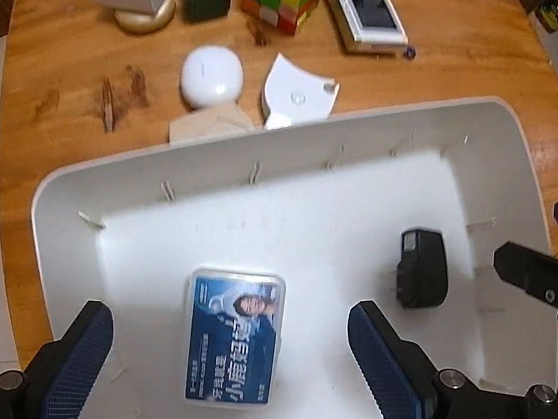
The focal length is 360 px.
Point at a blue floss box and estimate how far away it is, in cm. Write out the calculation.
Position in the image: (235, 341)
Opposite edges: (188, 333), (278, 342)
Size in the image = sqrt((278 - 188)**2 + (342 - 333)**2) = 90 px
Real size ~ 5.4 cm
Distance = focal length * real size / size in the image = 360 * 5.4 / 90 = 21.6 cm
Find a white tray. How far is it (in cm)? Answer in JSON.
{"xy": [63, 195], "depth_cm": 17.7}
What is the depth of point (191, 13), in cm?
26.0
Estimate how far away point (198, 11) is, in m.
0.259
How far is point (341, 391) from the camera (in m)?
0.231
